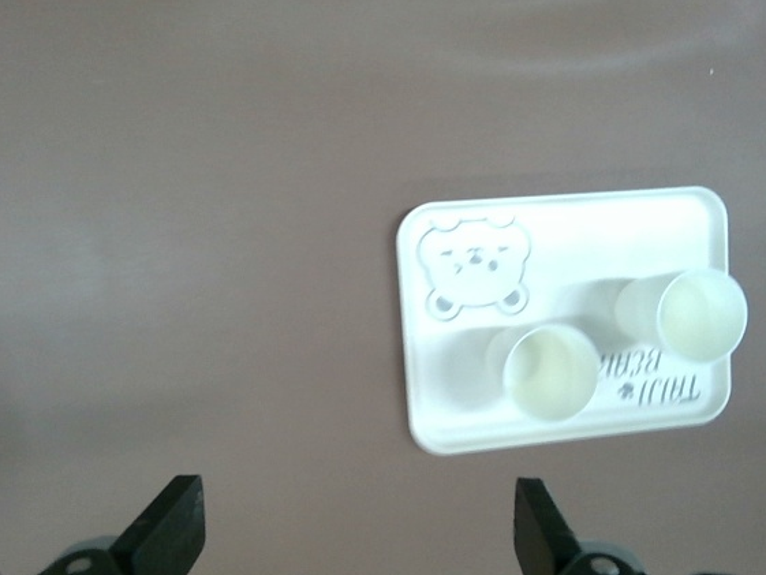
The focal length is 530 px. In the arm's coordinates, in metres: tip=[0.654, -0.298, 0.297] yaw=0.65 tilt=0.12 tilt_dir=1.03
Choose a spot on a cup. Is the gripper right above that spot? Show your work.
Cup: at (690, 313)
Going straight down, the gripper lands at: (341, 363)
Error right in the image ≈ 0.302 m
Error up in the image ≈ 0.039 m
Image right, in the arm's axes = (cos(yaw), sin(yaw)) = (cos(0.65), sin(0.65)) = (0.796, 0.605)
Image up, in the arm's axes = (-sin(yaw), cos(yaw)) = (-0.605, 0.796)
Move = error right · image right + error up · image up = 0.302 · (0.796, 0.605) + 0.039 · (-0.605, 0.796) = (0.217, 0.214) m
Target = tip + move = (0.654, -0.298) + (0.217, 0.214) = (0.871, -0.084) m
Distance to move = √(0.217² + 0.214²) = 0.305 m
Lined up (within 0.02 m)? 0.305 ≥ 0.02, so no
